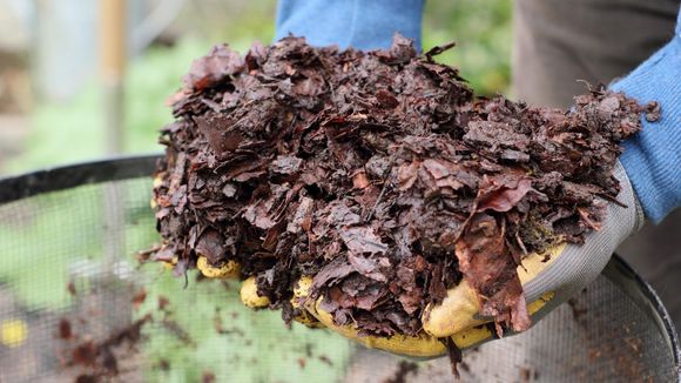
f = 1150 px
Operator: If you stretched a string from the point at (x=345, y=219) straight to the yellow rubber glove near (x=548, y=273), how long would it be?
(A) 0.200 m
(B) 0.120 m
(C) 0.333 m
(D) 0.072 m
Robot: B
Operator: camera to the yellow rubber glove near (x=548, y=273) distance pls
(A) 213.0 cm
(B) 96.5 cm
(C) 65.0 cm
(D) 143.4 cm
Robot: C
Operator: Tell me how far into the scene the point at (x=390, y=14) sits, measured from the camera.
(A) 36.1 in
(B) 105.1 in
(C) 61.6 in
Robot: A
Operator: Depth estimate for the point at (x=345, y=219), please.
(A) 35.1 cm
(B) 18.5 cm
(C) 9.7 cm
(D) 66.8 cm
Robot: D
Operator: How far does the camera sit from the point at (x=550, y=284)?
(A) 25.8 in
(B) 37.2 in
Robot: A
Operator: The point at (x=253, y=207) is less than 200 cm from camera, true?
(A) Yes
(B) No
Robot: A
